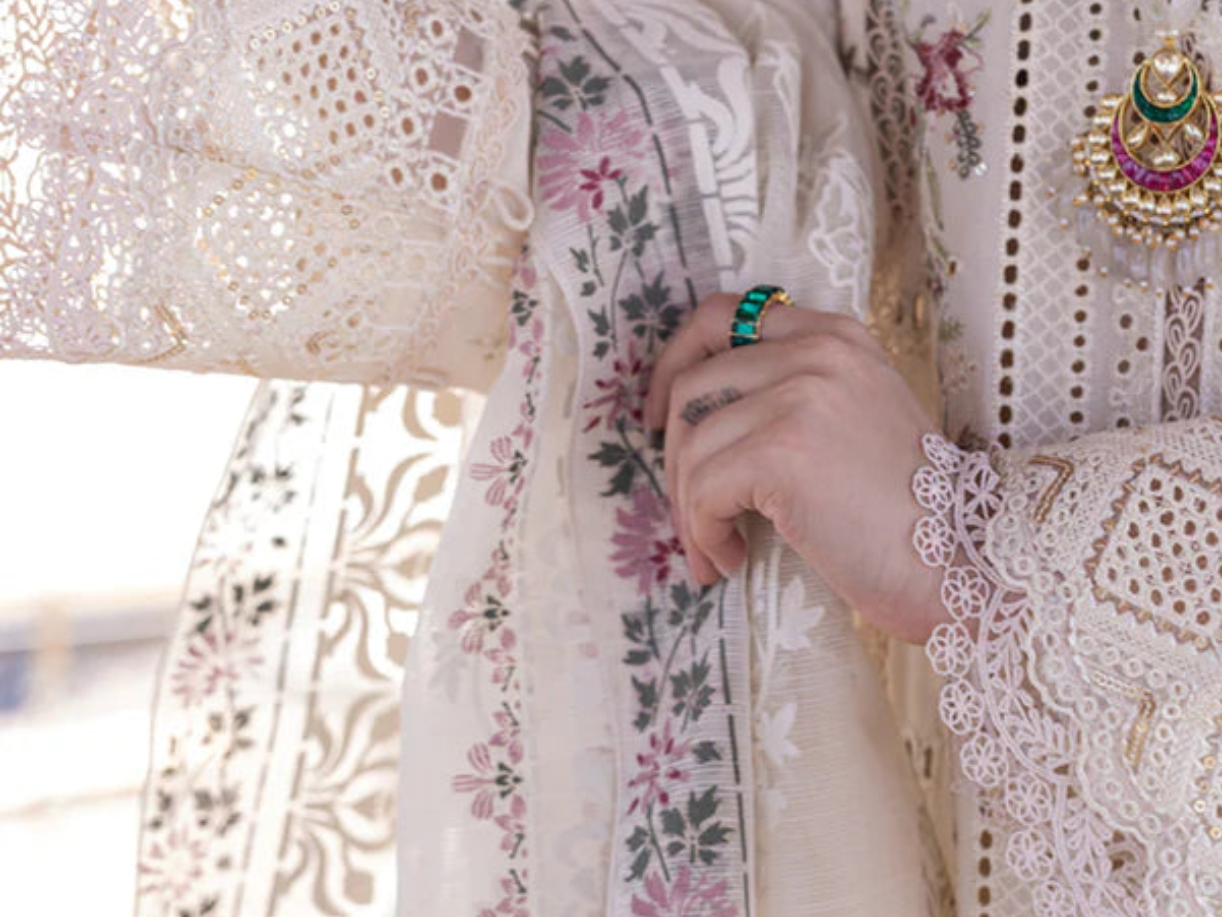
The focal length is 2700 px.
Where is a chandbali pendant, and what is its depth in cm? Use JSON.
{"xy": [1172, 175], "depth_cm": 72.2}
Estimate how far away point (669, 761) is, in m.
0.719
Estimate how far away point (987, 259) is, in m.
0.748
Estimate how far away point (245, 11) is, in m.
0.694
